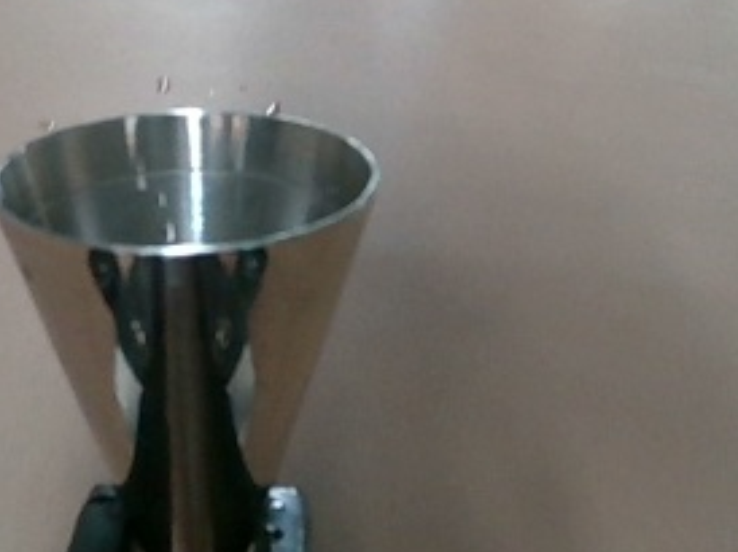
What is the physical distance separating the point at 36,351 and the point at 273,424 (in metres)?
0.256

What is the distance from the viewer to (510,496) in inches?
13.40

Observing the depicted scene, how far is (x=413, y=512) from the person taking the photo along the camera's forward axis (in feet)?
1.073

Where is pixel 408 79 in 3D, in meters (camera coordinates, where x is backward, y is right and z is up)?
(-0.642, 0.023, 0.122)

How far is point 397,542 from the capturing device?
1.034ft

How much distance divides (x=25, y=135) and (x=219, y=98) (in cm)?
11.8

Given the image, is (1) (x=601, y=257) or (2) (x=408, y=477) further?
(1) (x=601, y=257)

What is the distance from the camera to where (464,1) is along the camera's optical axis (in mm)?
802

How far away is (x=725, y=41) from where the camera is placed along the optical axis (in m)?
0.803

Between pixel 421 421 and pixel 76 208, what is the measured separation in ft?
0.791

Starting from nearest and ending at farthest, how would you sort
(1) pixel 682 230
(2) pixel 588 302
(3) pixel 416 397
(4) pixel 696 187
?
(3) pixel 416 397, (2) pixel 588 302, (1) pixel 682 230, (4) pixel 696 187

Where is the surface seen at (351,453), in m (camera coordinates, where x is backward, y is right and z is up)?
(-0.345, -0.006, -0.057)

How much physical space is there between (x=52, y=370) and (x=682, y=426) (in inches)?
8.73

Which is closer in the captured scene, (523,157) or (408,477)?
(408,477)

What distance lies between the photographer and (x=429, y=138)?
569mm

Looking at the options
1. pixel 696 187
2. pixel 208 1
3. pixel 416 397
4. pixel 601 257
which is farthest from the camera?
pixel 208 1

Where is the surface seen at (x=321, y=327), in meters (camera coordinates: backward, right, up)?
(-0.129, -0.006, -0.006)

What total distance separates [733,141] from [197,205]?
0.543 metres

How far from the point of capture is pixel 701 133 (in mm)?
631

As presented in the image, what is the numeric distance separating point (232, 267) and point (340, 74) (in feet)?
1.770

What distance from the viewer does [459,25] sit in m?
0.754

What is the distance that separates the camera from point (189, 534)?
0.136 m
